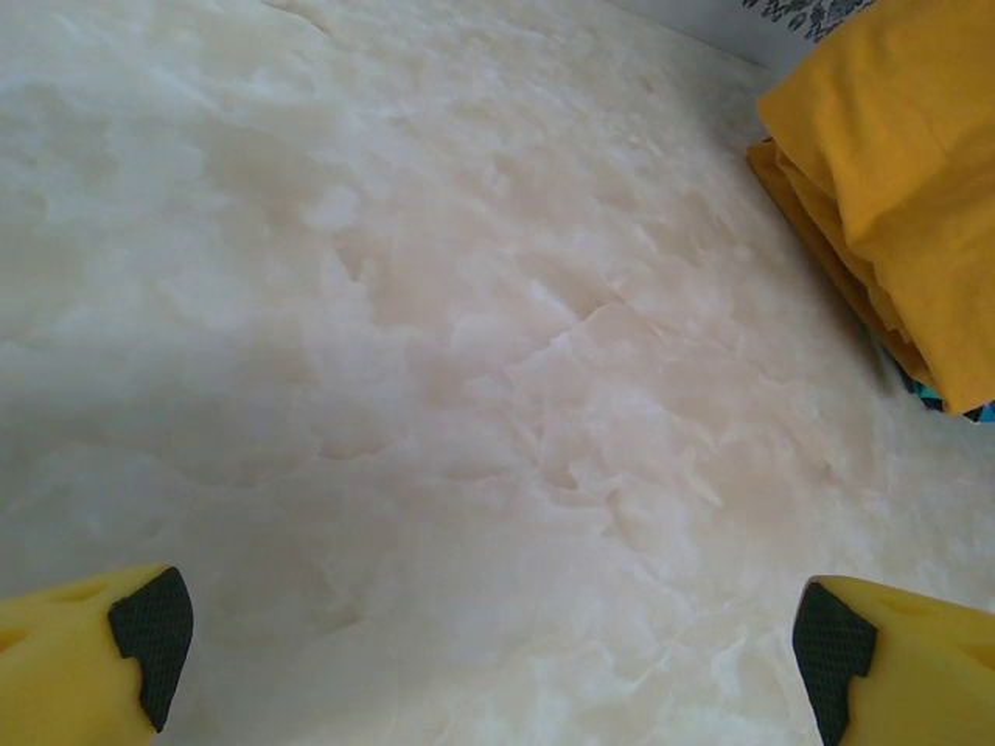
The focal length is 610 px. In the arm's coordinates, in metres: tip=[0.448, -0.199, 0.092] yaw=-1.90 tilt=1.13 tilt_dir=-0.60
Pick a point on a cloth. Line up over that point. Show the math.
Cloth: pixel (876, 162)
Going straight down, the gripper lands at: (341, 669)
Error right in the image ≈ 0.227 m
Error up in the image ≈ 0.253 m
Image right, in the arm's axes = (cos(yaw), sin(yaw)) = (cos(-1.90), sin(-1.90)) = (-0.323, -0.946)
Image up, in the arm's axes = (-sin(yaw), cos(yaw)) = (0.946, -0.323)
Move = error right × image right + error up × image up = 0.227 × (-0.323, -0.946) + 0.253 × (0.946, -0.323) = (0.166, -0.296) m
Goal = tip + move = (0.448, -0.199) + (0.166, -0.296) = (0.614, -0.495) m
Length of the move = √(0.166² + (-0.296)²) = 0.339 m
Lined up before moving (within 0.02 m)? 0.339 ≥ 0.02, so no
